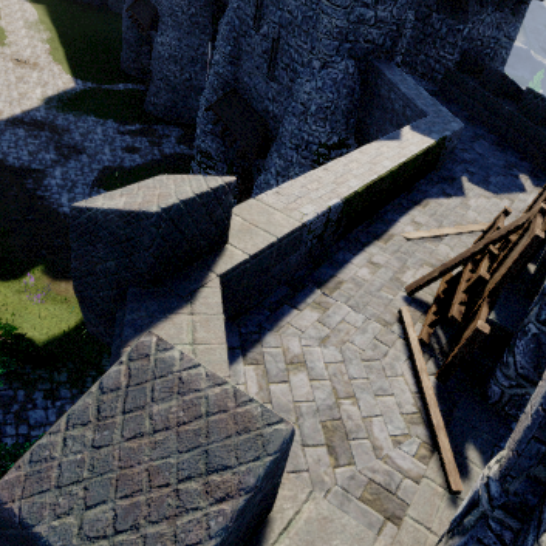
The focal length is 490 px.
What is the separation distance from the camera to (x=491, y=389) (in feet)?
20.9

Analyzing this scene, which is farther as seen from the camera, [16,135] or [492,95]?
[16,135]

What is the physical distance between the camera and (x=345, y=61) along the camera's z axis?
57.8ft

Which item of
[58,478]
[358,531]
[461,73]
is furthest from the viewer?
[461,73]

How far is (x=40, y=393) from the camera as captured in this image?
1624 cm

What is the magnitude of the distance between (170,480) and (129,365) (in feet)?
2.86

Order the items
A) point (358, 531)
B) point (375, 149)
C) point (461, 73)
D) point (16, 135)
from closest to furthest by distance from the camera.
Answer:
point (358, 531)
point (375, 149)
point (461, 73)
point (16, 135)

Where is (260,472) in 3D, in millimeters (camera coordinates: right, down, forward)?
(-48, 1249, 3274)

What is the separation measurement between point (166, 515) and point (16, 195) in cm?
2564

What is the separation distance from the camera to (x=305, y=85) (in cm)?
1825

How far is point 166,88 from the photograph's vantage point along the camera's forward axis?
116ft

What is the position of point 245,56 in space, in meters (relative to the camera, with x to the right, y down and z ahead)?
(-1.19, -10.27, 23.34)

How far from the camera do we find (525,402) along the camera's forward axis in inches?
240

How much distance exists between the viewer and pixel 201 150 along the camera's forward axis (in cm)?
2755

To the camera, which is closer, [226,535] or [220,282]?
[226,535]

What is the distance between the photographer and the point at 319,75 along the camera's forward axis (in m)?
17.8

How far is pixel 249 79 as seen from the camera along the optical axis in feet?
76.1

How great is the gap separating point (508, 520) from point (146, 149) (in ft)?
104

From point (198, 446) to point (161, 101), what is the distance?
35.7 meters

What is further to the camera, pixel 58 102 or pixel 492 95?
pixel 58 102

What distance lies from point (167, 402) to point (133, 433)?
27cm

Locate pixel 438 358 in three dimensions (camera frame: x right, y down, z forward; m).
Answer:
(2.46, 1.25, 7.07)

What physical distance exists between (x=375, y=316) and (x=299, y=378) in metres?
1.83
